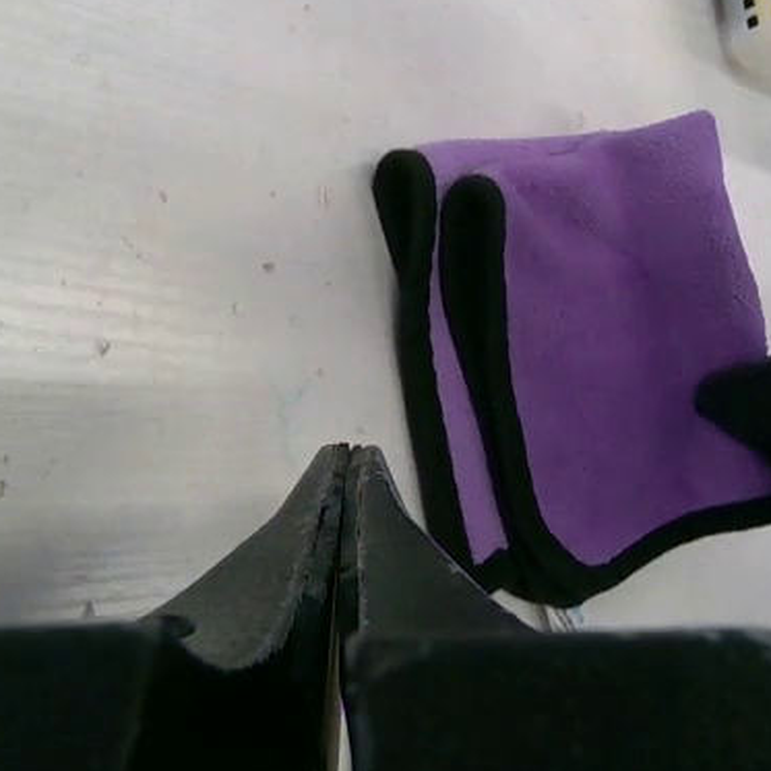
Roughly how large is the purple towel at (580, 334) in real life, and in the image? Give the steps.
True size ≈ 15.6 cm
Endpoints: (543, 138), (626, 575)
Apparent size = √((626 - 543)² + (575 - 138)²) = 445 px
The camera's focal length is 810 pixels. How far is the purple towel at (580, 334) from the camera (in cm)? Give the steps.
Distance from the camera = focal length × true size / apparent size = 810 × 15.6 / 445 = 28.4 cm
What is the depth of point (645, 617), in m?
0.307
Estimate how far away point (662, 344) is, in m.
0.287
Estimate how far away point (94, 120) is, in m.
0.185
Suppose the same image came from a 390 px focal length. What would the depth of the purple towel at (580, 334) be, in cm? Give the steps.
Distance from the camera = focal length × true size / apparent size = 390 × 15.6 / 445 = 13.7 cm
